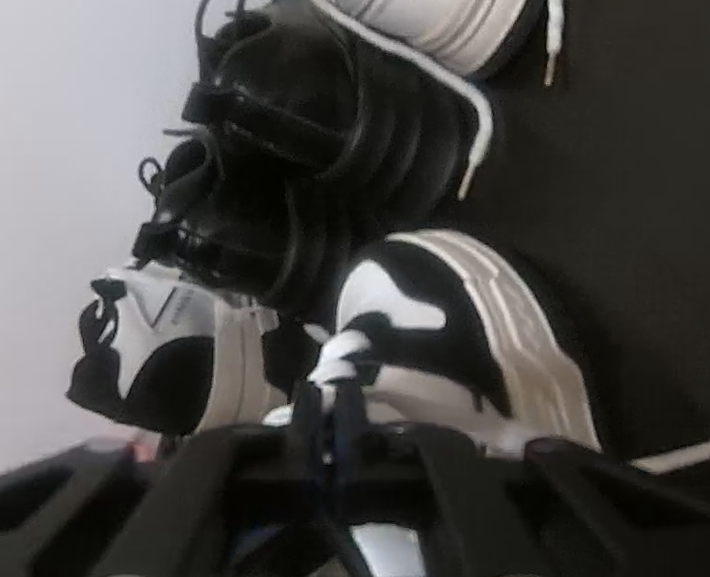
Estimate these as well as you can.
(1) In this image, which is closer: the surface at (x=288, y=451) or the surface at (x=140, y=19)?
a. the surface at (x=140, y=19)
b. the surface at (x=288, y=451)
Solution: b
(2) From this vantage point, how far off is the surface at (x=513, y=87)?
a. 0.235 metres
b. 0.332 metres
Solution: b
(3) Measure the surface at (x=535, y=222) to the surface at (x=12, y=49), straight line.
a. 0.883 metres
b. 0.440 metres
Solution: b
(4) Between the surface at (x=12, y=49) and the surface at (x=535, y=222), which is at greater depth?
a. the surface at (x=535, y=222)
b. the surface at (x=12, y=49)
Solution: b
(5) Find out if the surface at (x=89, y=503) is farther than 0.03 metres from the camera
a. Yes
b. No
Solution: a
